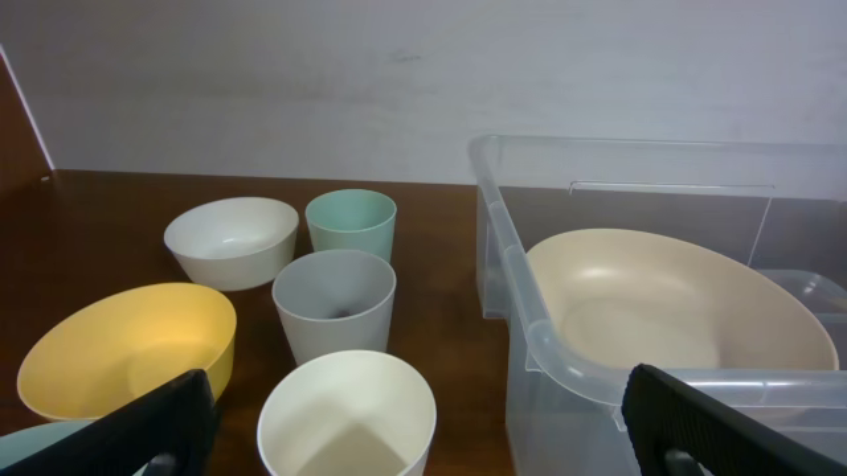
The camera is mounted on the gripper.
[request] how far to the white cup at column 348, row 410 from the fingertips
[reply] Distance is 6.1 in.
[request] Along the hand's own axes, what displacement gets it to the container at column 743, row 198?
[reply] You'd move 11.7 in right, 2.7 in down and 12.0 in forward.
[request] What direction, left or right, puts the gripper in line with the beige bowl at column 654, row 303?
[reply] The beige bowl at column 654, row 303? right.
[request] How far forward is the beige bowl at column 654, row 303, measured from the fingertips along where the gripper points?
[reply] Roughly 8.9 in.
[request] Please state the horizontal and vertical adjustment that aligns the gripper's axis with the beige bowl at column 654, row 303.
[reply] Move 7.5 in right and 5.2 in down.
